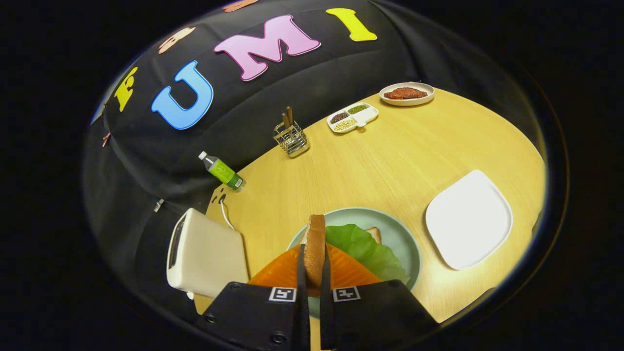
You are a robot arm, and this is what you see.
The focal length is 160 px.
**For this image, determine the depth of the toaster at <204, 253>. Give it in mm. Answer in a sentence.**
From where the picture was taken, the toaster at <204, 253> is about 195 millimeters away.

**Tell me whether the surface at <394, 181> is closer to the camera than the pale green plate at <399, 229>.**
No

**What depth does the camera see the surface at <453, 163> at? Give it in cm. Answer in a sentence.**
The estimated depth of the surface at <453, 163> from the camera is 21.1 centimeters.

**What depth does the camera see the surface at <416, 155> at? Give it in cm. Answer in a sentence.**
The camera sees the surface at <416, 155> at a depth of 26.9 centimeters.

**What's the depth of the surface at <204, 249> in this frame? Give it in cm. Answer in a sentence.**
The z-distance from the camera to the surface at <204, 249> is 20.0 centimeters.

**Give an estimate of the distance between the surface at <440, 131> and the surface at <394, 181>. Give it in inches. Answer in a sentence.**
A straight line from the surface at <440, 131> to the surface at <394, 181> would be 7.6 inches long.

